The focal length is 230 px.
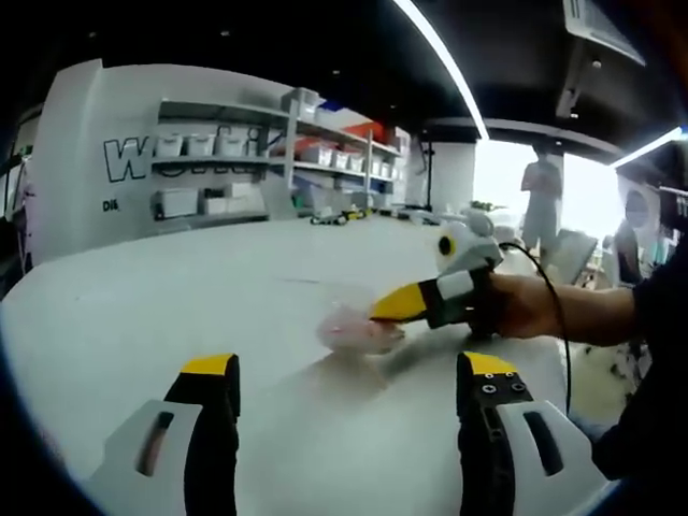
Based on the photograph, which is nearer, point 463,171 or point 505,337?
point 505,337

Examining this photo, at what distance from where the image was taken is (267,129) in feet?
8.514

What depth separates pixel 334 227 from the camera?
106.1 cm

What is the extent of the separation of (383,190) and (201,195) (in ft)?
11.403

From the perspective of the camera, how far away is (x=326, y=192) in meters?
3.092

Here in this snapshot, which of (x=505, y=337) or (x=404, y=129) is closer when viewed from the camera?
(x=505, y=337)

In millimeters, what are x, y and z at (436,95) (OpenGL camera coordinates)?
(1720, 3166, -3323)

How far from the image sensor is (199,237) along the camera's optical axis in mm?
723

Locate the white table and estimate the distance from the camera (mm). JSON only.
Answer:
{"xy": [161, 312], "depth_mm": 234}

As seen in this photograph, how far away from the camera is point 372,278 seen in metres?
0.429

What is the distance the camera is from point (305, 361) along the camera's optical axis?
0.655ft

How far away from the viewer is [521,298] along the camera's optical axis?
19.3cm

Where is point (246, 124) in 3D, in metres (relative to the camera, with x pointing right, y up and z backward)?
(-1.322, 1.741, -2.362)

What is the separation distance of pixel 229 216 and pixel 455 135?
5.405 meters

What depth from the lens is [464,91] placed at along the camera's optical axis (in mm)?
2300

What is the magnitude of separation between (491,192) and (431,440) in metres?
5.739

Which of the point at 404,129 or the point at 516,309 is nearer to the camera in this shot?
the point at 516,309

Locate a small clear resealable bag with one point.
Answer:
(357, 329)

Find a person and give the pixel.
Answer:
(543, 204)

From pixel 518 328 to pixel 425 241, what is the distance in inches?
26.66

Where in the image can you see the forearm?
(575, 306)
